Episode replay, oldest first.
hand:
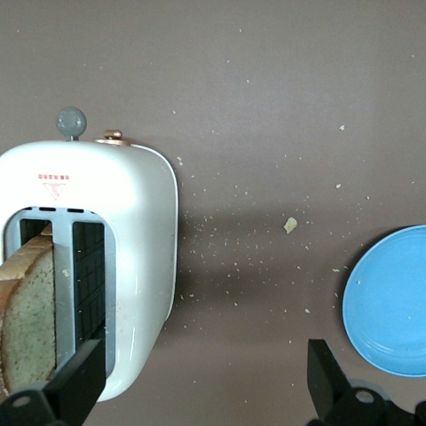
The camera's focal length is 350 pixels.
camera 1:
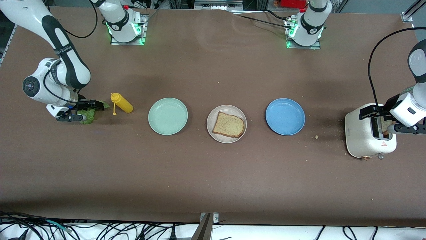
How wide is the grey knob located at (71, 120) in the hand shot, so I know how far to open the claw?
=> Roughly 0.9 in
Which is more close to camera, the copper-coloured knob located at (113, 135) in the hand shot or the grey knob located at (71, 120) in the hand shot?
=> The grey knob
